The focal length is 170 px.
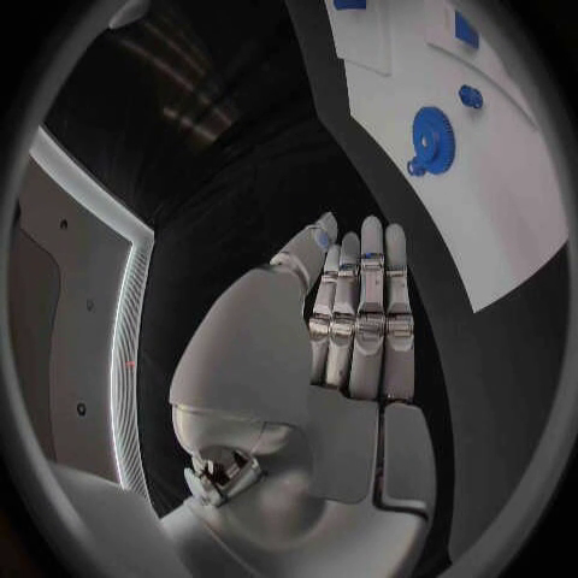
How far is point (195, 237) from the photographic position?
1034mm

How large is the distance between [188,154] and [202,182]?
0.793 feet

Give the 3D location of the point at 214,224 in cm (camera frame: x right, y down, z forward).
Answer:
(-49.4, -33.5, 96.0)

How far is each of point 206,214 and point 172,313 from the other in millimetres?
609

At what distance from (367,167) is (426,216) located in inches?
8.39

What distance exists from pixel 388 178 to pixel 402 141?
0.332 ft

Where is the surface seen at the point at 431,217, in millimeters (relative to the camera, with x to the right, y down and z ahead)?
(201, -83, 175)

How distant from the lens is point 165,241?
4.238 feet

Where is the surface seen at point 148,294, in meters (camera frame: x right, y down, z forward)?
(-1.394, 0.040, 1.241)

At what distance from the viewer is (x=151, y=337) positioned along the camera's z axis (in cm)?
105.1

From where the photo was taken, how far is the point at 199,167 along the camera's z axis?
1.086 metres

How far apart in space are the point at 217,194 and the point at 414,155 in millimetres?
1196

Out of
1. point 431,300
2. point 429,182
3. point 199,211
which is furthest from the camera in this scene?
point 199,211

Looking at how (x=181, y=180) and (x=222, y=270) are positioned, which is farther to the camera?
(x=181, y=180)

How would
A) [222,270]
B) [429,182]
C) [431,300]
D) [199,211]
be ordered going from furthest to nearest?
[199,211], [222,270], [431,300], [429,182]

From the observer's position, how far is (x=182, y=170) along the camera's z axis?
1.067 meters

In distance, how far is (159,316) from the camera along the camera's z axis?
1054mm

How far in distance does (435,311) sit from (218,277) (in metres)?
0.889

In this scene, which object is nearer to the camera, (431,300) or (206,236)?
(431,300)

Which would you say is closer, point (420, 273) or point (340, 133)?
point (420, 273)

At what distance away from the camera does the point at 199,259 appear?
95.1 centimetres

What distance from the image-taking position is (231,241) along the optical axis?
33.49 inches

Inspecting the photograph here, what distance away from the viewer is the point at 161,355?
93.6cm
